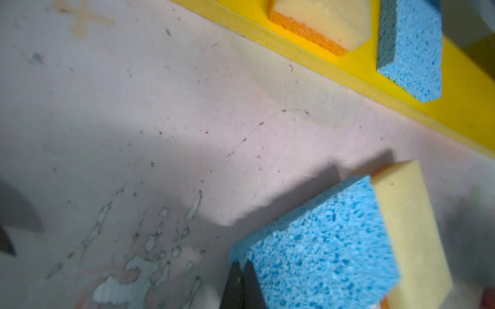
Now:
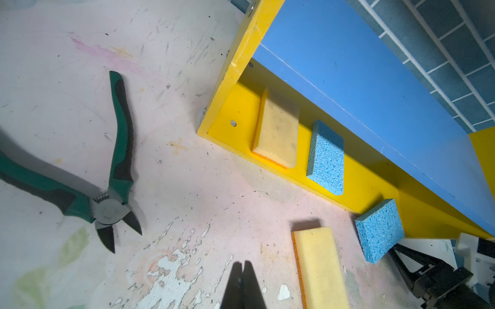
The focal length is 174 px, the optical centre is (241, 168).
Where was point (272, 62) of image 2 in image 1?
out of view
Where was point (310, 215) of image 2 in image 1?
[379, 142]
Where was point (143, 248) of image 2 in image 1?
[45, 276]
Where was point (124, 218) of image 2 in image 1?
out of view
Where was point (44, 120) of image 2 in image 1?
out of view
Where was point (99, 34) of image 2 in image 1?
out of view
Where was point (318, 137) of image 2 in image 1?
out of view
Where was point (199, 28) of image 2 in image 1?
out of view
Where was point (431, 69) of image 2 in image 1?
out of view
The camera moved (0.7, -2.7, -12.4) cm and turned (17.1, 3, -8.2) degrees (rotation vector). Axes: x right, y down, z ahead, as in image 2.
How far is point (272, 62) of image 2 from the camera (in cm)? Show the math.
Same point in image 1: out of view, so can't triangulate
Depth by eye ≈ 13.1 cm
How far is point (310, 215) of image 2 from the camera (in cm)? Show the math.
Same point in image 1: (379, 142)
Lens distortion: small
With the camera's turn undone = (379, 142) rotated by (-17.1, -3, 8.2) degrees = (365, 213)
Disparity in x = 365 - 310 = 55 px
Pixels from centre = 365 - 241 = 124 px
Depth = (focal length * move right - pixels from centre * move ahead) / disparity = (174 * 0.7 - 124 * (-12.4)) / 55 = (121.8 - (-1537.6)) / 55 = 1659.4 / 55 = 30.2 cm
